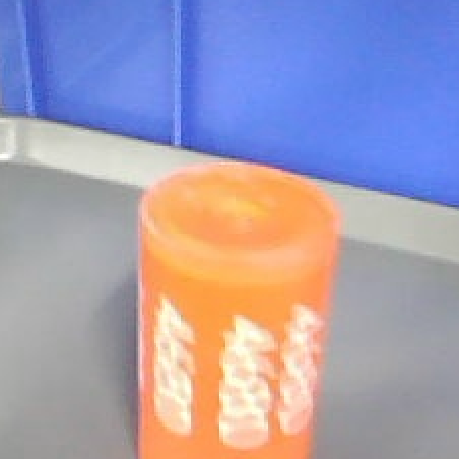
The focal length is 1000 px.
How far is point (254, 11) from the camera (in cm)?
35.5
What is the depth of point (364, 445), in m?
0.284
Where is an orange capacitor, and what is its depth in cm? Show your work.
Location: (238, 238)
Opposite edges: (138, 341), (321, 344)
Apparent size = √((321 − 138)² + (344 − 341)²) = 183 px
Physical size ≈ 4.4 cm
Depth = focal length × physical size / apparent size = 1000 × 4.4 / 183 = 24.0 cm
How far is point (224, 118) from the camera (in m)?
0.382
